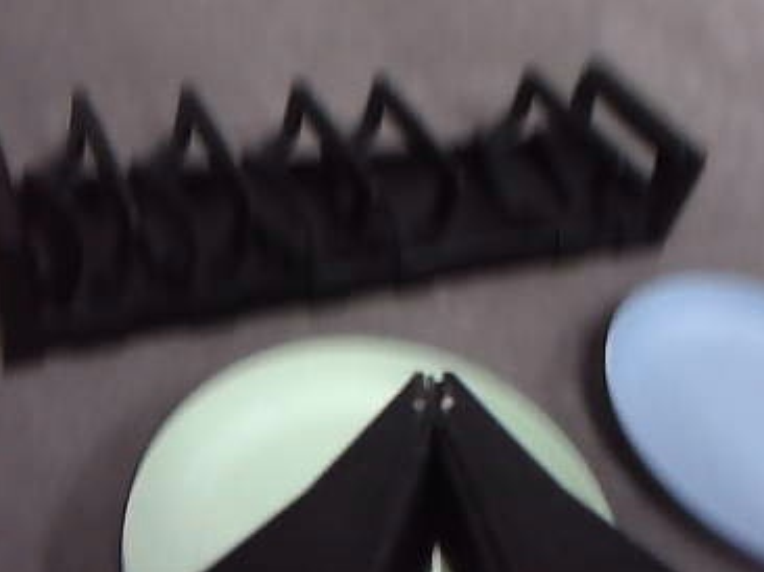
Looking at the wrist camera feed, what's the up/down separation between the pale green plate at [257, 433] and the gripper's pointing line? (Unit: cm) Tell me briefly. Jog 16.5cm down.
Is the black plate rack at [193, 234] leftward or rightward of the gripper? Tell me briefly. Left!
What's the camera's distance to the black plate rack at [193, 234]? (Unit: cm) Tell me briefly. Roughly 48.4cm.
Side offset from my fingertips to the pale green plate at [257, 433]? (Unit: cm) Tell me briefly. My estimate is 7.8cm left.
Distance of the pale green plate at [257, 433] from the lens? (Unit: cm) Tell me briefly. The depth is 41.8cm.
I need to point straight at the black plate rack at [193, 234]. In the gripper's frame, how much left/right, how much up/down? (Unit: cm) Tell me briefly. It's 12.3cm left and 10.7cm down.
